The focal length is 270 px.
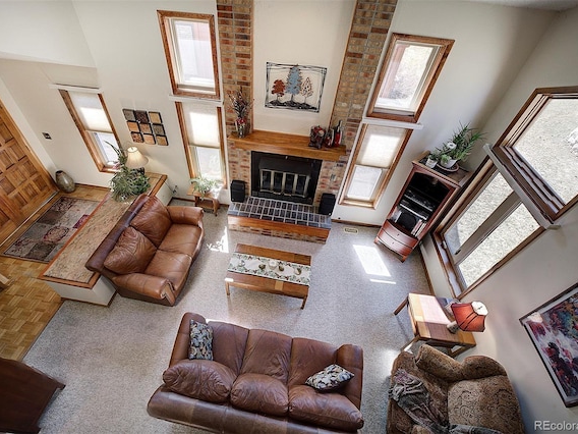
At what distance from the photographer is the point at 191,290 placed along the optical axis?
3.90m

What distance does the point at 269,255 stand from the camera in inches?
155

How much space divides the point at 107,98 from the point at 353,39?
3602mm

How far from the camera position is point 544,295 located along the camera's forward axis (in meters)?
2.54

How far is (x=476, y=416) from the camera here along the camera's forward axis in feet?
8.25

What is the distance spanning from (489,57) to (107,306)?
5736 mm

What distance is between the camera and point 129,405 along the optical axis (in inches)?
112

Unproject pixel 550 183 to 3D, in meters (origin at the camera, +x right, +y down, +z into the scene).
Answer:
(2.60, -0.33, 2.85)

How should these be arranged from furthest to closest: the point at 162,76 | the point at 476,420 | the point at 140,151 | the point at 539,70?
the point at 140,151 → the point at 162,76 → the point at 539,70 → the point at 476,420

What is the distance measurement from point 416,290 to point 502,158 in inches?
85.1

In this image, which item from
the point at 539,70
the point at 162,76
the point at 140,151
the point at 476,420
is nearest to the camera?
the point at 476,420

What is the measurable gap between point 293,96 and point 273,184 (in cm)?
153

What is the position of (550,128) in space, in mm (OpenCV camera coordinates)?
(2734, -926, 3002)

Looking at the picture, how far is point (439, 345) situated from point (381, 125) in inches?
120

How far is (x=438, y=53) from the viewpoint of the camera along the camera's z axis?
10.9 feet

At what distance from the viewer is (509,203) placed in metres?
3.21

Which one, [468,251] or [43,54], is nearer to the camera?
[43,54]

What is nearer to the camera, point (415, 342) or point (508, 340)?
point (508, 340)

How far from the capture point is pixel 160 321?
353 centimetres

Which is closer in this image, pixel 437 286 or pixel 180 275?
pixel 180 275

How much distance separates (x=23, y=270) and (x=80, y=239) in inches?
43.3

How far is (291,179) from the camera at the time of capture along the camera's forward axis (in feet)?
15.3

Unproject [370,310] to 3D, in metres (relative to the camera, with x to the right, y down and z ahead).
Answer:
(1.17, 1.35, 3.99)
